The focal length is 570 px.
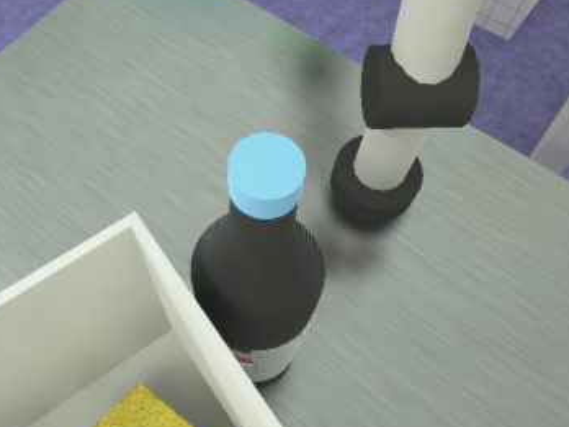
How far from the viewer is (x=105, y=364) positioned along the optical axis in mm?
441

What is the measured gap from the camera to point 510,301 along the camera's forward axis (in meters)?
0.524

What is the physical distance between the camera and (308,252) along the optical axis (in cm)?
29.6

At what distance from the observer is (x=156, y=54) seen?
61.6 centimetres

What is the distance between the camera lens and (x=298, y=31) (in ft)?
2.112

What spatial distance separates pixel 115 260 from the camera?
0.309 m

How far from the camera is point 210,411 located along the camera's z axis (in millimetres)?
459

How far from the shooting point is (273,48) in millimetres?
631

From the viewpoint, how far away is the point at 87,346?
38.5 cm
